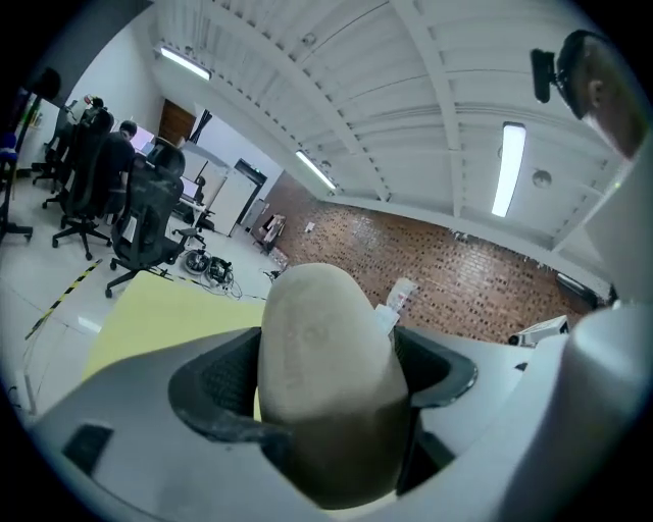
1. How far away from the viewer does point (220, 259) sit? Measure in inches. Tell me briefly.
In camera coordinates, point (220, 259) has a depth of 80.8 in.
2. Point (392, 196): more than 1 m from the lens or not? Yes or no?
Yes.
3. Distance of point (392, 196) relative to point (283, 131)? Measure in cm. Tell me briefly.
The vector from point (283, 131) to point (392, 196) has a length of 277.8 cm.
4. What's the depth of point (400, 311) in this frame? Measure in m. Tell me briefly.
Measured from the camera, point (400, 311) is 2.173 m away.
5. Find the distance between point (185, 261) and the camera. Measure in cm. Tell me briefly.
Measured from the camera, point (185, 261) is 154.9 cm away.
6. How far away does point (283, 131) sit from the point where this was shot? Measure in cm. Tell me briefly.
The depth of point (283, 131) is 270.5 cm.
